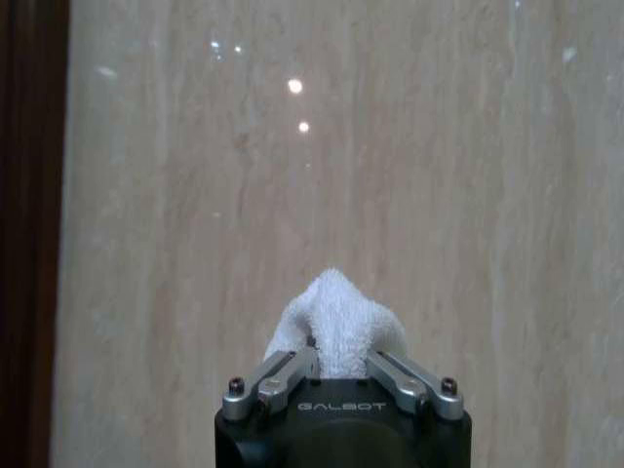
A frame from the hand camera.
### How far does the camera sit from the spot at 110,431 (cm)?
26.4 centimetres

### The spot at 19,264 and the spot at 273,264: distance (cm)?
19.5 centimetres

### What depth would a depth sensor at the camera report for the spot at 18,356 (cm)?
24.0 centimetres

### If you measured straight from the spot at 110,431 to the spot at 18,356 with a ruler, what would you get (cm)?
8.2 centimetres

